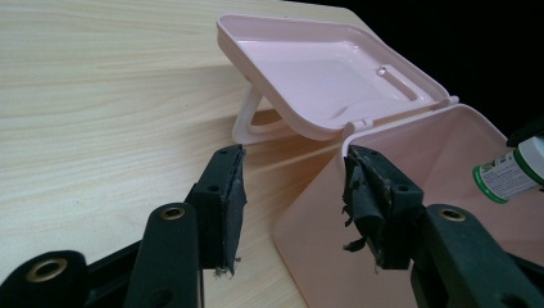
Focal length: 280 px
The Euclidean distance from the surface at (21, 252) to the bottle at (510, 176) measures 372 mm.
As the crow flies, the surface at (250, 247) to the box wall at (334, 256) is 82 mm.
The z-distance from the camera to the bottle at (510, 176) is 233 mm.
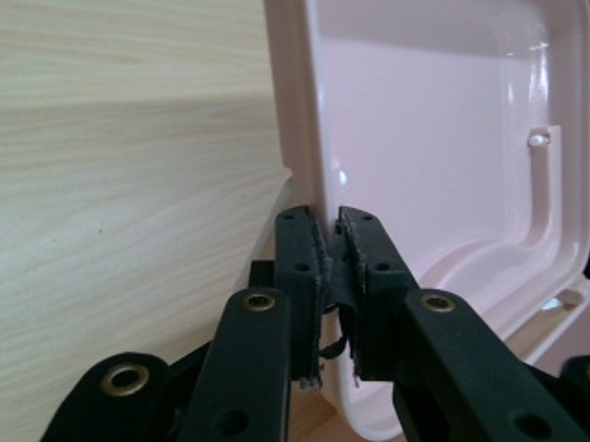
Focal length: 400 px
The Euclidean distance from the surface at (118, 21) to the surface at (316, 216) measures 287 mm.
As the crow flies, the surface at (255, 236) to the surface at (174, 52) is 171 mm.
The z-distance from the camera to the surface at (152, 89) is 297 mm.
